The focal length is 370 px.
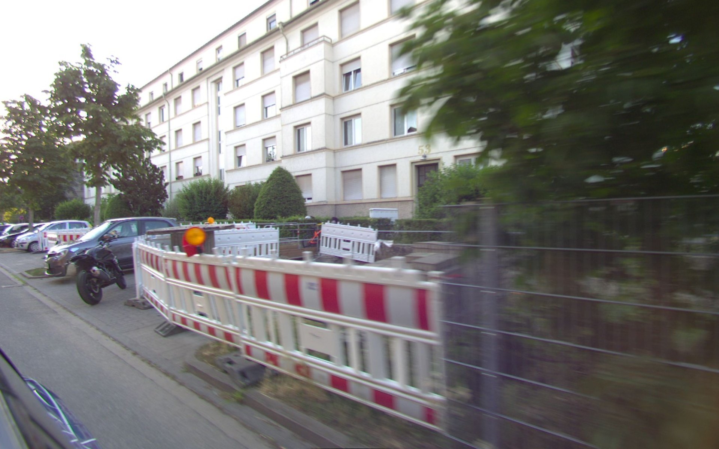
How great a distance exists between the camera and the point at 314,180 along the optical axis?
72.1 feet

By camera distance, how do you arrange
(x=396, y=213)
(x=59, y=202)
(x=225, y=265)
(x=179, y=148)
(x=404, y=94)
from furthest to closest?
1. (x=59, y=202)
2. (x=179, y=148)
3. (x=396, y=213)
4. (x=225, y=265)
5. (x=404, y=94)

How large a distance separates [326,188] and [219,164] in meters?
14.4

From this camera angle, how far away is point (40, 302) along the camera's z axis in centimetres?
732

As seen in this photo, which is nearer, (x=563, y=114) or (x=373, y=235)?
(x=563, y=114)

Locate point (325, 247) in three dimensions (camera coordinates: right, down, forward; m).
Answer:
(-0.92, 0.76, 11.98)

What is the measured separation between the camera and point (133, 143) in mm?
11249

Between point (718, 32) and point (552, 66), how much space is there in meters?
0.52

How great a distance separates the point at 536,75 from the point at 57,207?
202 ft

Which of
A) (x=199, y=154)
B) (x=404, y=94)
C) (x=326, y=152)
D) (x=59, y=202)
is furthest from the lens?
(x=59, y=202)

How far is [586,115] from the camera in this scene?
5.41 feet

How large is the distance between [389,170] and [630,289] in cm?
1373

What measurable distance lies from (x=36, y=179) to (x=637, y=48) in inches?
1021

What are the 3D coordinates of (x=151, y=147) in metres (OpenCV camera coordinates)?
(-6.54, -2.39, 12.10)

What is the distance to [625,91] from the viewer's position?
61.6 inches

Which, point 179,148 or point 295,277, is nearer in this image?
point 295,277

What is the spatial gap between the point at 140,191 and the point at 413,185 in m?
26.5

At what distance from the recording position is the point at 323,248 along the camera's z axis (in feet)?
39.4

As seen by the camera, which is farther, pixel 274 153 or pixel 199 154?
pixel 199 154

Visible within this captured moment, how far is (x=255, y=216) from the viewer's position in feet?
58.4

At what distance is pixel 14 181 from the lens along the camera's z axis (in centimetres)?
1979

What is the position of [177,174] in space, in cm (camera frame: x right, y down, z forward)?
(-1719, -463, 3638)

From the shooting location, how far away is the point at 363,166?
20310mm
